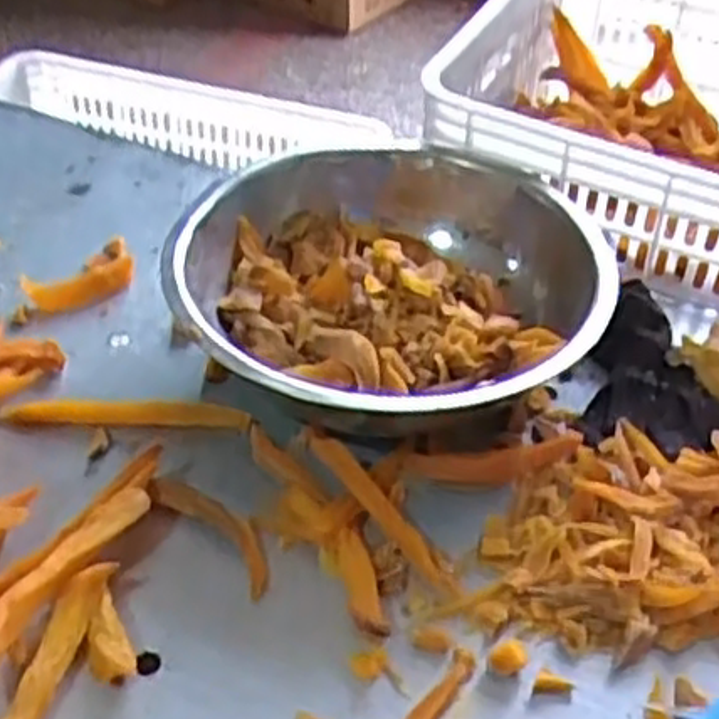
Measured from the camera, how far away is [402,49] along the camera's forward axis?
9.229 feet

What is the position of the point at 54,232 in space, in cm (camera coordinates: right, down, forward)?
(-24.0, -9.9, 87.3)

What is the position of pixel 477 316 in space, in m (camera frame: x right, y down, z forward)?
(0.082, -0.029, 0.753)

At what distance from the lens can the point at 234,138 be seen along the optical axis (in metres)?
1.43

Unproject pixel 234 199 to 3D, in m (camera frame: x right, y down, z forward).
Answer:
(-0.091, -0.117, 0.807)

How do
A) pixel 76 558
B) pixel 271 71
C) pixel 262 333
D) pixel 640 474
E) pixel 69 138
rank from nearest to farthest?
pixel 76 558, pixel 640 474, pixel 262 333, pixel 69 138, pixel 271 71

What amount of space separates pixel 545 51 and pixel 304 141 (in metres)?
0.37

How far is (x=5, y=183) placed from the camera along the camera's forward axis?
0.91 metres

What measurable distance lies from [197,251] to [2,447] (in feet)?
0.61

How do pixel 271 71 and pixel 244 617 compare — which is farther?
pixel 271 71

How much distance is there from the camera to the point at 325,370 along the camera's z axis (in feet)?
2.39

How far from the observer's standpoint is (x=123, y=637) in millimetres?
589

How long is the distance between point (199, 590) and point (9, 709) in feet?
0.40

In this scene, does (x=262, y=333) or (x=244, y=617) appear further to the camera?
(x=262, y=333)

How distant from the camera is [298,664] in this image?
0.59m

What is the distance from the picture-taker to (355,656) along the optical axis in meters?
0.59

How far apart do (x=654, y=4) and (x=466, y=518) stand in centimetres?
63.1

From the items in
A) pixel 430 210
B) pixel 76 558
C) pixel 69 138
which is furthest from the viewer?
pixel 69 138

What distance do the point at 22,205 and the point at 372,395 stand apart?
0.41 meters

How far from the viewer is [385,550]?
2.089ft

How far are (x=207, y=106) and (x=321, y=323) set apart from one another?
75.3 cm

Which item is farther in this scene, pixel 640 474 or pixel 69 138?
pixel 69 138

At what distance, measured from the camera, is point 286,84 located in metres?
2.67
